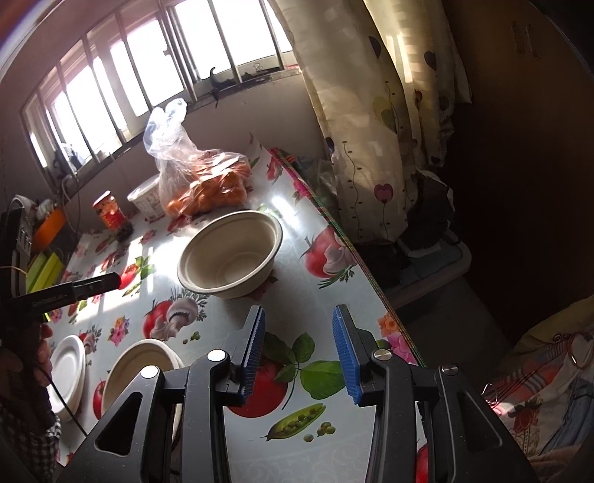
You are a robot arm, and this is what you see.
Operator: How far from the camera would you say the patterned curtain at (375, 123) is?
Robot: Roughly 356 mm from the viewpoint.
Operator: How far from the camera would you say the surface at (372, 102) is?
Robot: Roughly 335 mm from the viewpoint.
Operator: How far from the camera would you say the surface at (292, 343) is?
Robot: Roughly 202 mm from the viewpoint.
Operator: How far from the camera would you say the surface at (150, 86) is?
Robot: Roughly 490 mm from the viewpoint.
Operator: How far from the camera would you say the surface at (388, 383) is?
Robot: Roughly 61 mm from the viewpoint.
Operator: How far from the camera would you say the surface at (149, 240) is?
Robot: Roughly 438 mm from the viewpoint.
